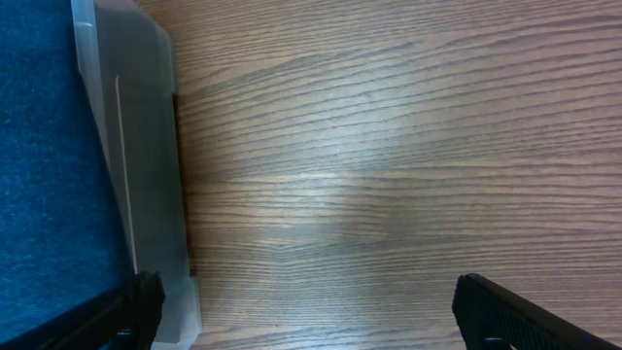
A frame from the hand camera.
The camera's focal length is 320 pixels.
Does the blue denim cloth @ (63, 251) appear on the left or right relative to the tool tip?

Should be left.

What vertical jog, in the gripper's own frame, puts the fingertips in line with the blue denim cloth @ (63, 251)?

It's 5.5 cm down.

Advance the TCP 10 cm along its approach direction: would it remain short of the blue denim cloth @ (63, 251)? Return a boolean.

False

